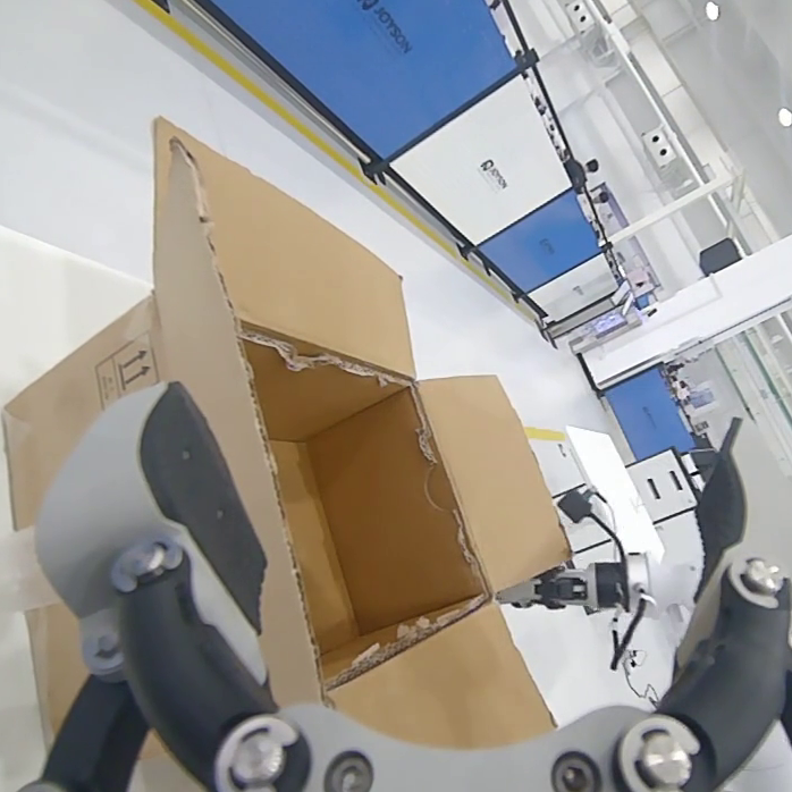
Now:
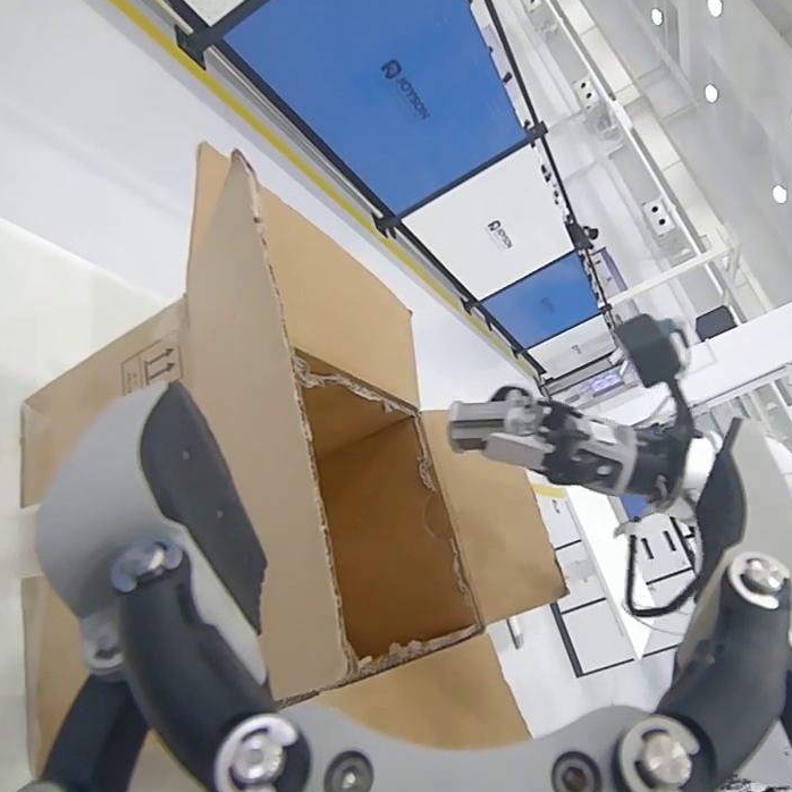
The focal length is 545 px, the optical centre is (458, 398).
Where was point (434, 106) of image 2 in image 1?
[417, 38]
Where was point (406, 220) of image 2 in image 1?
[395, 164]
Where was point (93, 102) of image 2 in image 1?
[52, 58]
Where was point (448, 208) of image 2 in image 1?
[438, 148]
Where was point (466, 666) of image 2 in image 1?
[474, 639]
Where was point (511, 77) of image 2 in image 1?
[498, 3]
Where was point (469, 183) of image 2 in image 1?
[459, 121]
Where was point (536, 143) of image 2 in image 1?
[527, 73]
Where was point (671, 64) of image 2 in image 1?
out of view
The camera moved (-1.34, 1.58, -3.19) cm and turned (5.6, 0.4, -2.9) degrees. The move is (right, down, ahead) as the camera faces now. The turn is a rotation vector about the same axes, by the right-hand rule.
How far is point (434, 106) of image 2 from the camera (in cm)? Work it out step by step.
Same point in image 1: (417, 38)
Lens distortion: too large to triangulate
Depth ≈ 250.3 cm
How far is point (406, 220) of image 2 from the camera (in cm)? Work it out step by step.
Same point in image 1: (395, 164)
Lens distortion: small
Without the rotation = (395, 164) rotated by (-5.6, -0.4, 2.9) degrees = (404, 222)
Parallax in x = 404 − 406 = -2 px, too small to triangulate
Depth ≈ 310.1 cm
